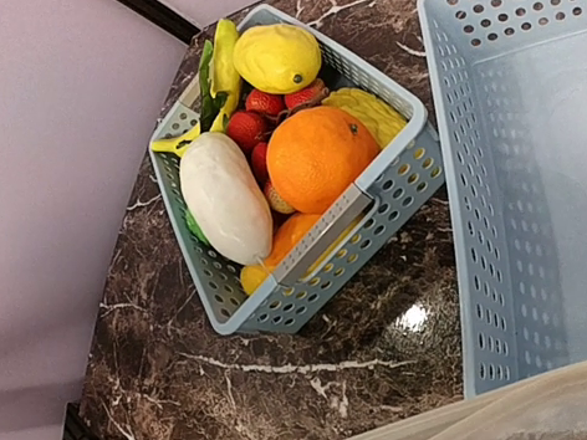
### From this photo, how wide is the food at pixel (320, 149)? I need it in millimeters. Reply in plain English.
From the image, the width of the food at pixel (320, 149) is estimated at 70 millimeters.

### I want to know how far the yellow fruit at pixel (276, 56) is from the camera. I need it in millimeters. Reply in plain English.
From the lens, the yellow fruit at pixel (276, 56) is about 290 millimeters away.

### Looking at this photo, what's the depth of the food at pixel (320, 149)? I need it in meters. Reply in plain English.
The estimated depth of the food at pixel (320, 149) from the camera is 0.252 meters.

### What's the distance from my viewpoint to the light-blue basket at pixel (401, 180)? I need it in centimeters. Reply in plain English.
In camera coordinates, the light-blue basket at pixel (401, 180) has a depth of 27.5 centimeters.

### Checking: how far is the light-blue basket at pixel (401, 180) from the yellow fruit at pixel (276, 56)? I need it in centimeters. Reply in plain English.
The distance from the light-blue basket at pixel (401, 180) to the yellow fruit at pixel (276, 56) is 13.6 centimeters.

